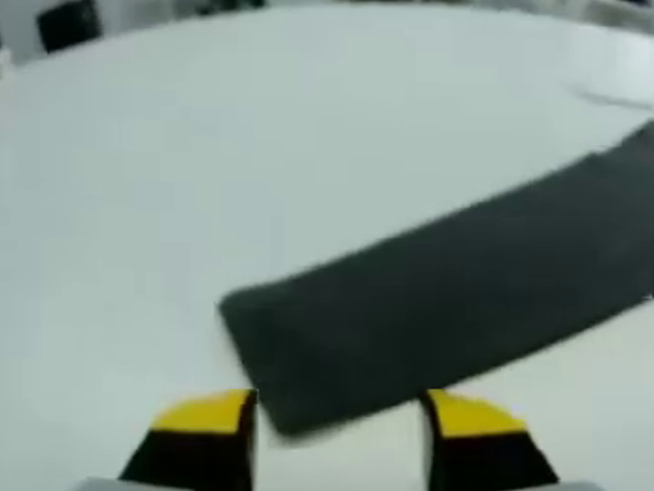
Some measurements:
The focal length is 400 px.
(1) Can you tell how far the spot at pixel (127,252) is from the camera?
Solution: 9.7 inches
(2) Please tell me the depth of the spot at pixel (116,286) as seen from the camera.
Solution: 8.9 inches
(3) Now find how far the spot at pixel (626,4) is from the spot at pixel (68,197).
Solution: 117.8 inches
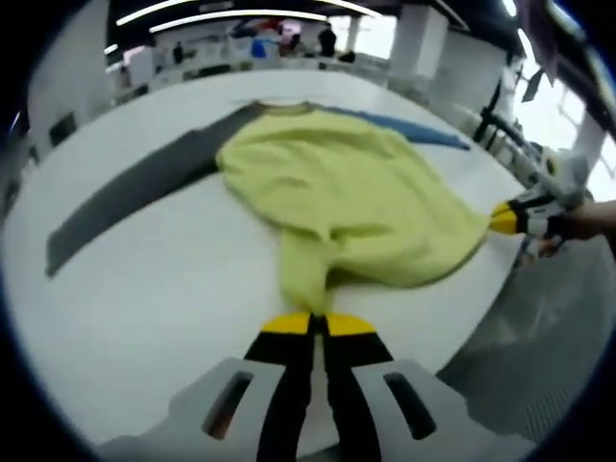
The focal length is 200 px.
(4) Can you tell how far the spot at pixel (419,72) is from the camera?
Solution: 112.0 inches
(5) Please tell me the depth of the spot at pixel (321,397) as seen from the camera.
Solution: 3.6 inches
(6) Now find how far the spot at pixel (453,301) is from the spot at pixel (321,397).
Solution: 5.4 inches
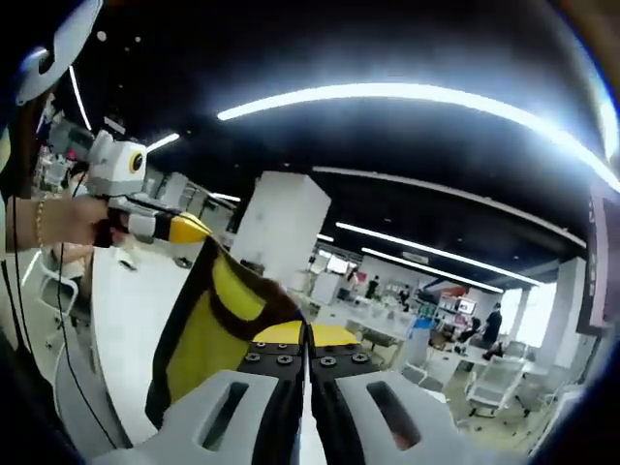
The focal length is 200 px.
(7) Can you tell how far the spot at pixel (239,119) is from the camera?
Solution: 108.0 inches
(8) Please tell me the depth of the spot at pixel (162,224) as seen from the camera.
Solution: 7.2 inches
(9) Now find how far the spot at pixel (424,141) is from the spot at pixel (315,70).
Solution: 60.0 inches
